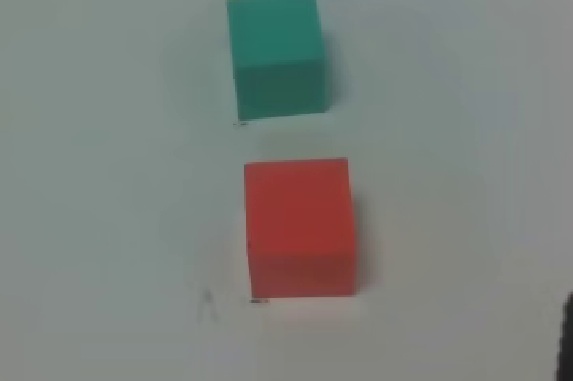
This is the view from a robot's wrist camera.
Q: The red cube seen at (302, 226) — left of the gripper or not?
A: no
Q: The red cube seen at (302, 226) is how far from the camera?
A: 34.2cm
